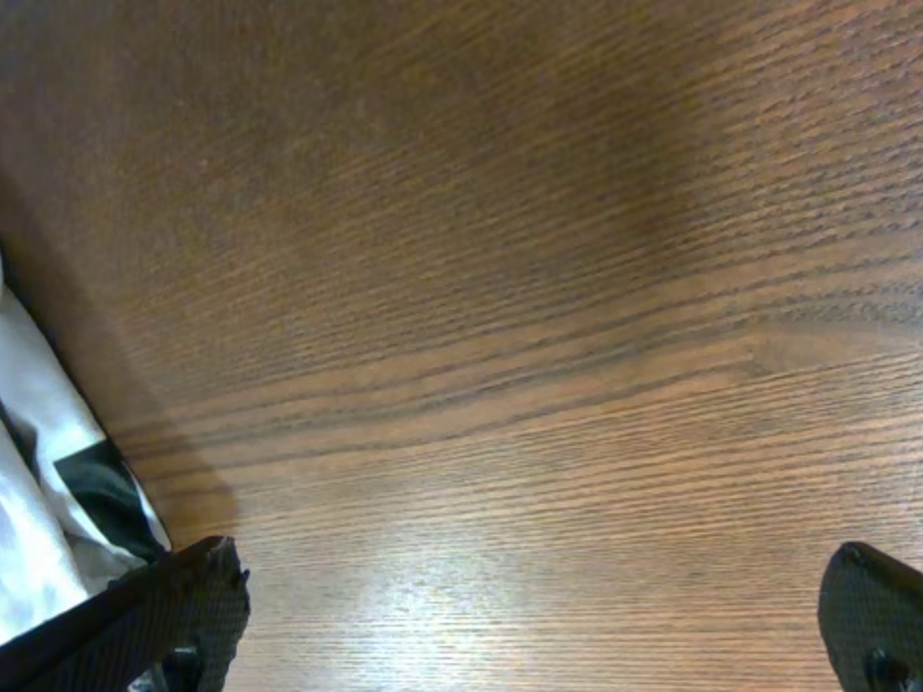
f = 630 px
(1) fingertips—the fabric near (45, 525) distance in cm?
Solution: 25.7 cm
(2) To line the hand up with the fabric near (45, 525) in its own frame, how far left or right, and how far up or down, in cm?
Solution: left by 20.0 cm, down by 10.1 cm
